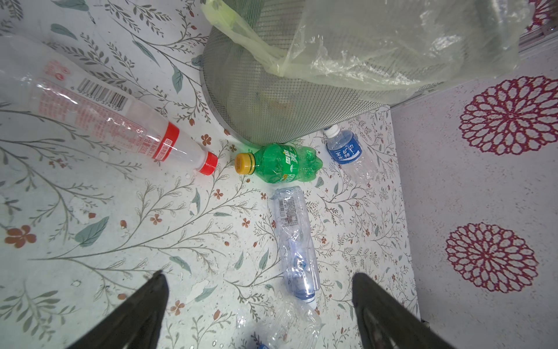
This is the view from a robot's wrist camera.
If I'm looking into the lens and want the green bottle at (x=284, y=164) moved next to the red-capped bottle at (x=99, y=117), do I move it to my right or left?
Right.

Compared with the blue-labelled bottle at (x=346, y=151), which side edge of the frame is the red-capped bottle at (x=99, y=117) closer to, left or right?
Left.

